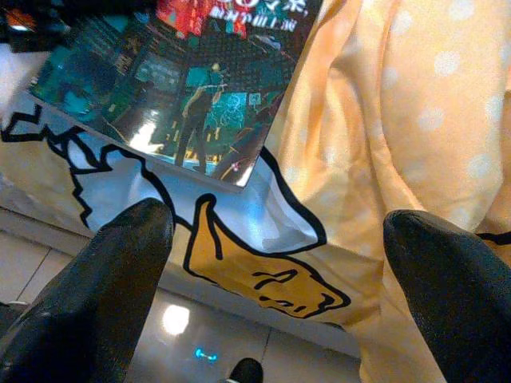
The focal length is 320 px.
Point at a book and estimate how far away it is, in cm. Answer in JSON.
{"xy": [181, 84], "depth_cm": 20.9}
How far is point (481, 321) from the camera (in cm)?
6.2
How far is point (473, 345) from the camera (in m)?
0.07
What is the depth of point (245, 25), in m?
0.21
